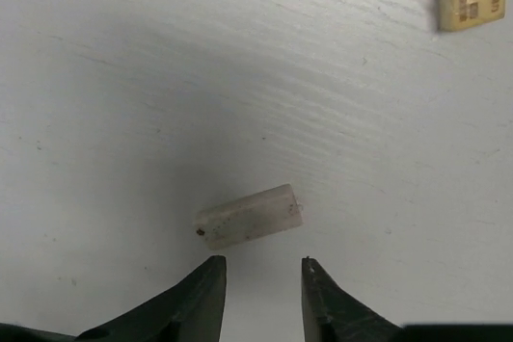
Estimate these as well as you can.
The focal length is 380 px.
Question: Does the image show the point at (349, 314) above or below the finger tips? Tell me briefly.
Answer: The point at (349, 314) appears below the finger tips in the image.

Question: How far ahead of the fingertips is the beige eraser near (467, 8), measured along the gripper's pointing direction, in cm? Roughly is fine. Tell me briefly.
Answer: To be level with the beige eraser near (467, 8), the gripper must still advance 8 cm.

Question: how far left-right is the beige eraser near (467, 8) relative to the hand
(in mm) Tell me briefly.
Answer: Laterally, the beige eraser near (467, 8) lies away from the gripper tips by 81 mm right.

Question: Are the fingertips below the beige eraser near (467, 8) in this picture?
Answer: Yes.

